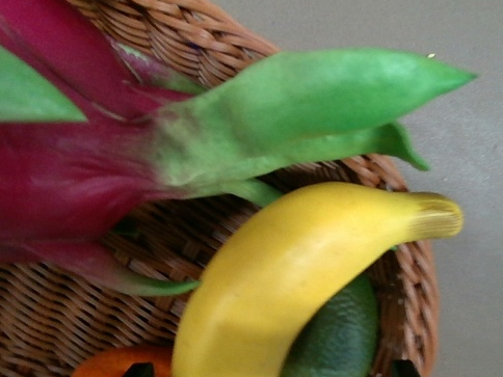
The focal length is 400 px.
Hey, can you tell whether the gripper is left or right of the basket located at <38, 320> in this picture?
Right.
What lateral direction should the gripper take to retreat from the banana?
Left.
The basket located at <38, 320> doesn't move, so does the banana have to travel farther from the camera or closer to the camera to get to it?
Farther.
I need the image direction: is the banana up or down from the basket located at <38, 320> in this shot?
Up.
